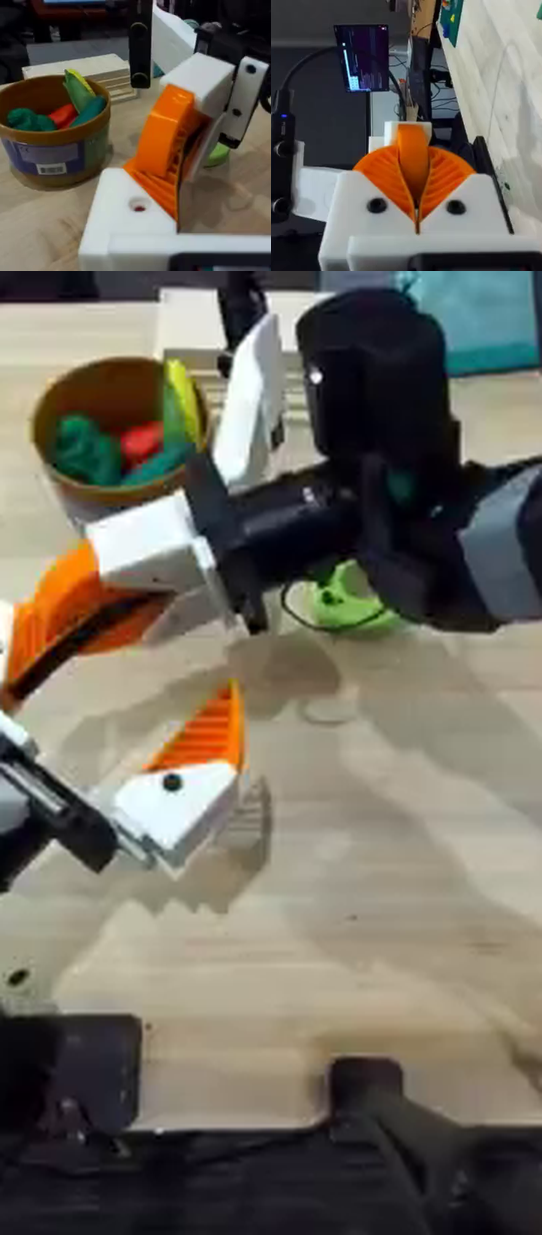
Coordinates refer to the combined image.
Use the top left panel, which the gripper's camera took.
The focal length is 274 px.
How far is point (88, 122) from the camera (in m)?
0.308
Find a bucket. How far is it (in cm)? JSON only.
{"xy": [50, 135], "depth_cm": 28.9}
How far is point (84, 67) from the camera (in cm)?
52.0
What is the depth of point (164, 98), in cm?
15.1
